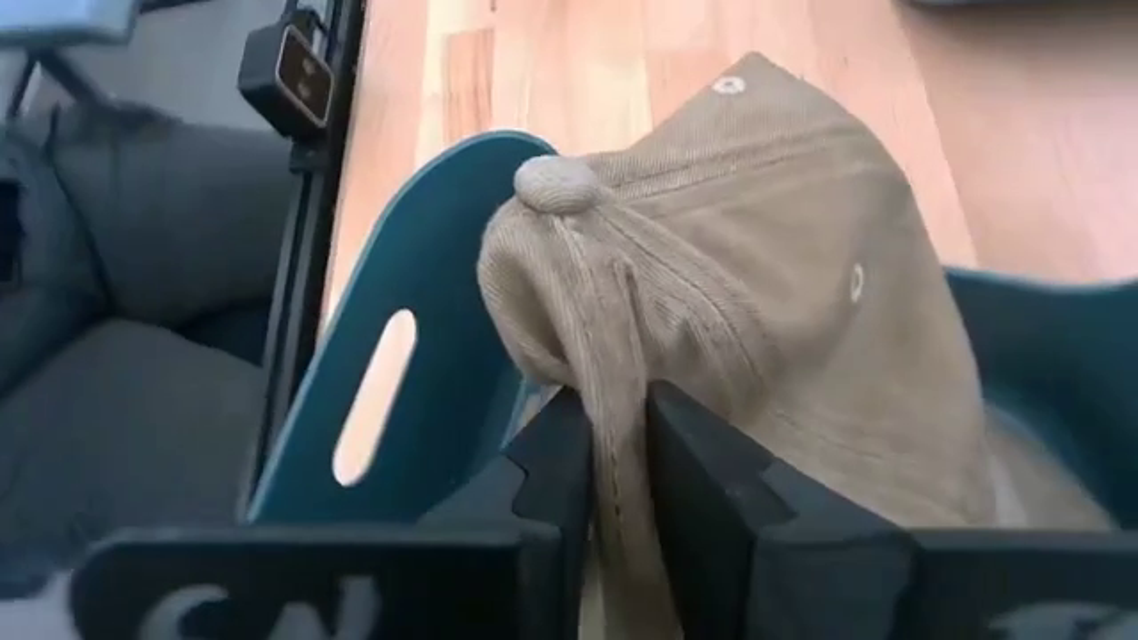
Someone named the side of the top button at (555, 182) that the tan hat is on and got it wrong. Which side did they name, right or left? Left.
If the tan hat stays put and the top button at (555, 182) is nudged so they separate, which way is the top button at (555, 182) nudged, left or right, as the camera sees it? Left.
